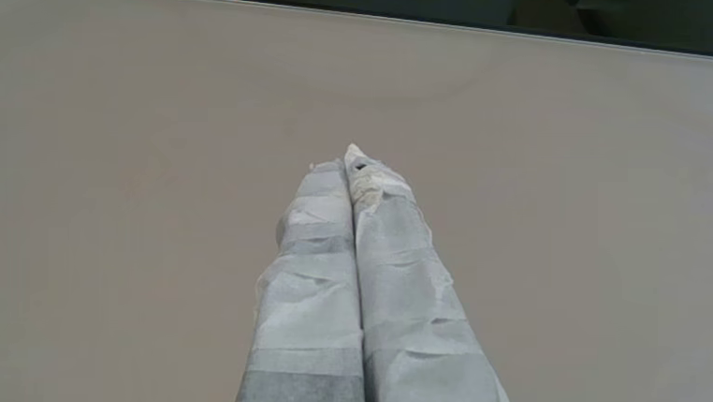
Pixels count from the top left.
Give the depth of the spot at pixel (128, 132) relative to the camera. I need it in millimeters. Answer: The depth is 284 millimeters.
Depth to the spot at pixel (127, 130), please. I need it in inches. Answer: The spot at pixel (127, 130) sits about 11.2 inches away.
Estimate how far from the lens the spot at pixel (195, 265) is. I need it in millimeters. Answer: Roughly 247 millimeters.
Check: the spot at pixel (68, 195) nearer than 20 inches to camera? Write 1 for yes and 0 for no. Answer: 1
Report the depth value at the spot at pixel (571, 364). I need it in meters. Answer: Approximately 0.244 meters.
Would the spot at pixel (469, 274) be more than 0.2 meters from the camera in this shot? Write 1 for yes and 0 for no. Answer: 1
